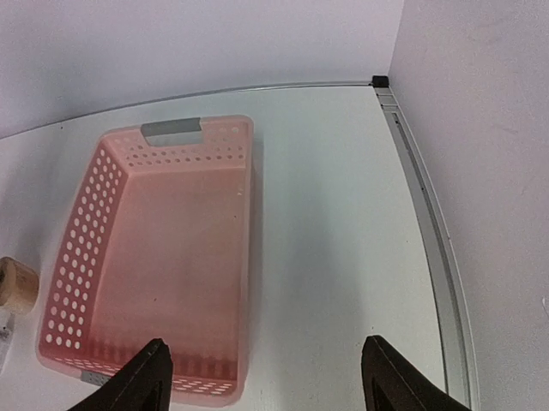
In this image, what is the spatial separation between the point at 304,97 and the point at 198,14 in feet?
0.72

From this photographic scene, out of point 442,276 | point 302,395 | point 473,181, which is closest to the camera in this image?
point 302,395

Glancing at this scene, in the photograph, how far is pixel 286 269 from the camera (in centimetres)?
31.4

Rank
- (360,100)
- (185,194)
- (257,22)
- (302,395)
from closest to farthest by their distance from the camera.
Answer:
(302,395) < (185,194) < (257,22) < (360,100)

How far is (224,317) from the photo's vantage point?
0.29m

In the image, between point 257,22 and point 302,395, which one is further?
point 257,22

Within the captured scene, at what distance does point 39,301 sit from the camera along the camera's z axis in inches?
12.00

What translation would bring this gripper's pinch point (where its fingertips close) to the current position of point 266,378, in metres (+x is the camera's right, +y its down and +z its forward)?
(-0.002, 0.117, 0.163)

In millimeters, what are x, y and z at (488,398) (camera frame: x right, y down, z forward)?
(237, 208, 208)

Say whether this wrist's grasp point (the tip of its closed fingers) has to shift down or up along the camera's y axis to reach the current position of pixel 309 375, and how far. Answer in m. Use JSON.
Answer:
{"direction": "down", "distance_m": 0.114}

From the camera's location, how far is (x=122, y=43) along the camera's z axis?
1.347ft

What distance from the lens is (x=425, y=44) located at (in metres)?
0.32

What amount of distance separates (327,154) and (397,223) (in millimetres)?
133

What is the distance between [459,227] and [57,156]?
0.65 m

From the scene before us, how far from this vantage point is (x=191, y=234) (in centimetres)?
34.0

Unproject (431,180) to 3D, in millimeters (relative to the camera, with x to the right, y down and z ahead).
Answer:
(228, -36, 368)

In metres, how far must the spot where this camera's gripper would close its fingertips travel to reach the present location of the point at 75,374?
0.21

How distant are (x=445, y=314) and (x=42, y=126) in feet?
2.71

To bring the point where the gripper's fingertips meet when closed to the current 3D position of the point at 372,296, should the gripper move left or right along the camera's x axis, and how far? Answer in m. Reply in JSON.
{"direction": "right", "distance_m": 0.111}

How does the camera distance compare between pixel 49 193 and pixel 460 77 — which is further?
pixel 49 193

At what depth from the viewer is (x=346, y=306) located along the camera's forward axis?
28.8 centimetres

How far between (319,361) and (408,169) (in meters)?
0.28

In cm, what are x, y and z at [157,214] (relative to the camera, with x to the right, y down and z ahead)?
(-14.2, 1.1, 35.8)

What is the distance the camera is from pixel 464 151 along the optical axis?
285 millimetres

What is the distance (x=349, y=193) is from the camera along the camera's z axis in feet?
1.18

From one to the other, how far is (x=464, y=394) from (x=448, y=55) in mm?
392

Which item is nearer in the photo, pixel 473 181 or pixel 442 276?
pixel 473 181
